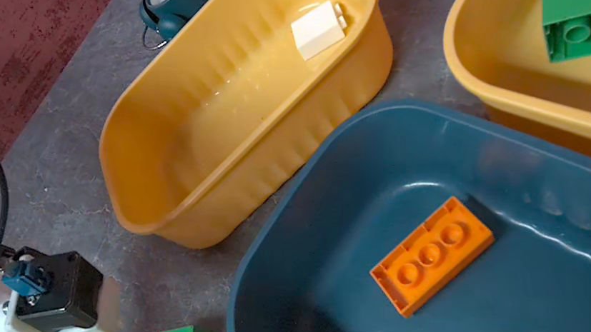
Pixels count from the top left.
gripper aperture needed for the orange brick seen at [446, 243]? approximately 33 mm
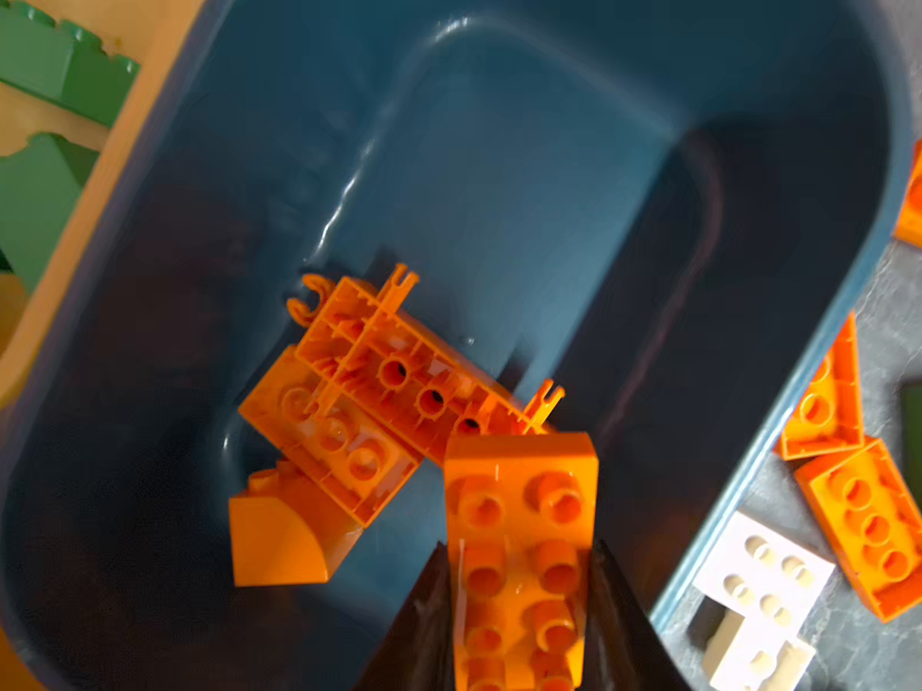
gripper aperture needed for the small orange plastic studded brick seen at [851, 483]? approximately 35 mm
